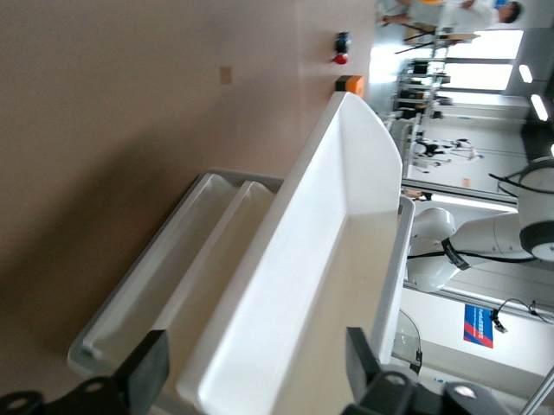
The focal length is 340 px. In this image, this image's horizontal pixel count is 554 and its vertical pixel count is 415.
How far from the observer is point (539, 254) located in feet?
1.977

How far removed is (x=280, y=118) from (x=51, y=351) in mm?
544

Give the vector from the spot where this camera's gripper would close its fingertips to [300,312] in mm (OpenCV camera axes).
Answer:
(28, 25, 124)

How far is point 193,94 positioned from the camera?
17.00 inches

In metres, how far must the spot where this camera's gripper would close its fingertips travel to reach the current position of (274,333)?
0.076

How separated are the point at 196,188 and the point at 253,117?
0.197 metres

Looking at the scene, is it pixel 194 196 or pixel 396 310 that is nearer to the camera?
pixel 396 310

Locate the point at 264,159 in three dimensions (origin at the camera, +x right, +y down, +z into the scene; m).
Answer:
(-0.030, -0.101, 0.654)

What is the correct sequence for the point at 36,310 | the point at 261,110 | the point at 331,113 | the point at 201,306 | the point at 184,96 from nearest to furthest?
the point at 331,113
the point at 36,310
the point at 201,306
the point at 184,96
the point at 261,110

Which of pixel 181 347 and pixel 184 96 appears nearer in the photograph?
pixel 181 347

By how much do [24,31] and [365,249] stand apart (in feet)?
1.217

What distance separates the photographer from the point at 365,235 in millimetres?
392

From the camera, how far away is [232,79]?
0.506m

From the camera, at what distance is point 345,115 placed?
0.279 m

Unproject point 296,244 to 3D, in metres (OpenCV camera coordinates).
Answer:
(0.012, 0.024, 0.240)

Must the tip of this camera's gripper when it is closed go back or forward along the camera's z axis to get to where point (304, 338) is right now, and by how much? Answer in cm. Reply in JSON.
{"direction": "forward", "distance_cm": 14.5}

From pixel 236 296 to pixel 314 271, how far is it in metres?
0.143

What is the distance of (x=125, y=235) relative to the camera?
37.1cm

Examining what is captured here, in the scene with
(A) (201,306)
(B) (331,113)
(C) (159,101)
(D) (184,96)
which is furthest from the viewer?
(D) (184,96)

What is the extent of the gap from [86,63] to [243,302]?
10.39 inches

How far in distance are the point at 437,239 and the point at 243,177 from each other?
24.24 inches

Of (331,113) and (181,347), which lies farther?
(181,347)

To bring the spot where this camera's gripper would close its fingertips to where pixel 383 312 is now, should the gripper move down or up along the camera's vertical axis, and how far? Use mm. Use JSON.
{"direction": "down", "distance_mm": 27}

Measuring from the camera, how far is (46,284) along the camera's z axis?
29.6cm

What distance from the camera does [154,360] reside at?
0.135m

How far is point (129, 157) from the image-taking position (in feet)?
1.168

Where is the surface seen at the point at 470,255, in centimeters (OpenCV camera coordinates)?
(44.3, 10.3, 77.4)
